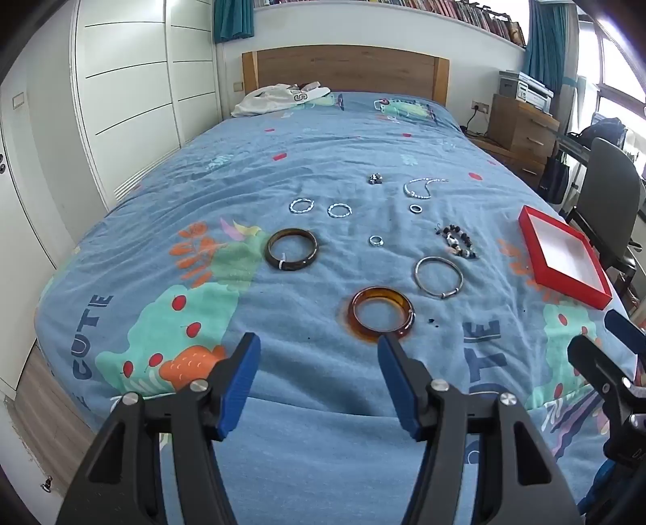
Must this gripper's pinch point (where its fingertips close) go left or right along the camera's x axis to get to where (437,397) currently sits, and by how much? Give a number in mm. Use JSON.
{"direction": "right", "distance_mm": 39}

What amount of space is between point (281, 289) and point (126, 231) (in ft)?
1.38

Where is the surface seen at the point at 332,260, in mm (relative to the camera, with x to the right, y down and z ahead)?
(17, -16, 332)

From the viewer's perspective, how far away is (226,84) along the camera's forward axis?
152.9 centimetres

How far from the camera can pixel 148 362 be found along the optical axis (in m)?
0.22

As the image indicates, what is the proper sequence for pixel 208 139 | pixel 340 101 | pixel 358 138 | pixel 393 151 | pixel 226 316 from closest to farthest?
pixel 226 316
pixel 393 151
pixel 358 138
pixel 208 139
pixel 340 101

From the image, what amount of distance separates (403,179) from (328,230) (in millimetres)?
259

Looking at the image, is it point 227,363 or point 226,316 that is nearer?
point 227,363

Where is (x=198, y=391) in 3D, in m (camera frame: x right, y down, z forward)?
(-0.042, 0.041, 0.071)

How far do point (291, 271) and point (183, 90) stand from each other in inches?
65.66

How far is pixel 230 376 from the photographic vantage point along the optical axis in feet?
0.27

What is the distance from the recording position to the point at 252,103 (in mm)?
1264

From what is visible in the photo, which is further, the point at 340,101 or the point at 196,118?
the point at 196,118

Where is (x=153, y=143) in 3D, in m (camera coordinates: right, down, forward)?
(-0.923, -0.712, 1.007)

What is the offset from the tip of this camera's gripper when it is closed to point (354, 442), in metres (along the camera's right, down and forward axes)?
(0.031, 0.115, 0.049)

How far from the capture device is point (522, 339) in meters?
0.23

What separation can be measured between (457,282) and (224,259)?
0.32m

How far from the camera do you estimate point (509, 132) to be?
1224 millimetres

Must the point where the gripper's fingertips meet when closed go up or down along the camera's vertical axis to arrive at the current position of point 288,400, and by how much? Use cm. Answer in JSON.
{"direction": "down", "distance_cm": 8.4}

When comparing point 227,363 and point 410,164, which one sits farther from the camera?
point 410,164

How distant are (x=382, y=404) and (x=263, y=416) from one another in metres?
0.11

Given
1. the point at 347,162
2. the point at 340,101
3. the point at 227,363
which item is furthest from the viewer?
the point at 340,101

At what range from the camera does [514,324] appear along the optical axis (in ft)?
0.80

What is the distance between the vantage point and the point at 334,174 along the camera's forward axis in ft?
1.65

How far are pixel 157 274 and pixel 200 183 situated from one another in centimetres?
29.3

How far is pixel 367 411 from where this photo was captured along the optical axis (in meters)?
0.20

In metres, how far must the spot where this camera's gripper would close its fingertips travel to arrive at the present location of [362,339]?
0.13
